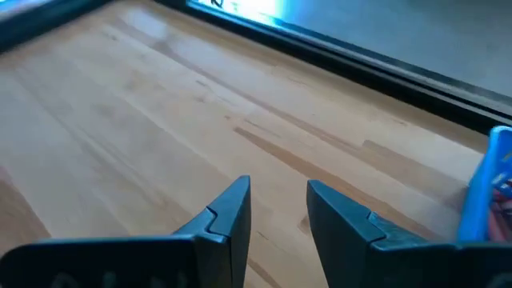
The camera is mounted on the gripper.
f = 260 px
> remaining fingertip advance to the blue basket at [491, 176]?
5.4 centimeters
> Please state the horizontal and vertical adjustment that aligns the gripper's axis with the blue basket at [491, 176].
Right by 14.0 centimeters; down by 2.3 centimeters
